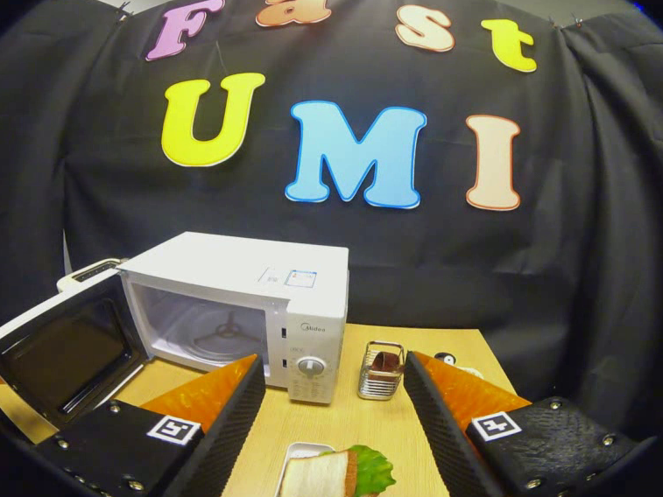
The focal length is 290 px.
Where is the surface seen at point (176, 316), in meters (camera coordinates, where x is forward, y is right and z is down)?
(0.535, -0.343, 0.173)

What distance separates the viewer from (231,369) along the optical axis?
0.125m

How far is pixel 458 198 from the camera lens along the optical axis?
666mm

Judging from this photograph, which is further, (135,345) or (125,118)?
(125,118)

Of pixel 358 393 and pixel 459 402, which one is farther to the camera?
pixel 358 393

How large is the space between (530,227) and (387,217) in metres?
0.446

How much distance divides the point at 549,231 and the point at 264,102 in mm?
913

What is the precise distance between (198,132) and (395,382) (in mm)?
812

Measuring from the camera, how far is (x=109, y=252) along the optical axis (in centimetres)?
69.5

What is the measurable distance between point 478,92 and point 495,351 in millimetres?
898

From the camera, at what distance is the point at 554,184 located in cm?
62.3

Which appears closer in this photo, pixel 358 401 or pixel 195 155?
pixel 358 401

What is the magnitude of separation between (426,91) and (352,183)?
1.169 feet

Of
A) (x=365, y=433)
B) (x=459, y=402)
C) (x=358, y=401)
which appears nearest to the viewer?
(x=459, y=402)

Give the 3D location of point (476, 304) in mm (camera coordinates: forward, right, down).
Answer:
(731, 425, 189)

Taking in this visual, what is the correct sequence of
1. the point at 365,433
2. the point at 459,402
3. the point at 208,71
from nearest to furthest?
the point at 459,402 < the point at 365,433 < the point at 208,71

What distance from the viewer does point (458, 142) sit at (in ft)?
2.067

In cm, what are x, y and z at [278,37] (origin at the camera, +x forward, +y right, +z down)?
(55.4, -14.9, -66.9)

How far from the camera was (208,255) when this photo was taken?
495 mm

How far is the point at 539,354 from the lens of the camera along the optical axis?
0.710 metres

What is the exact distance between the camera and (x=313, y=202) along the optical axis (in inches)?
26.87

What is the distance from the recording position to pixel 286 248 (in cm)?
59.9

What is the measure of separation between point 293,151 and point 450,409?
677 mm
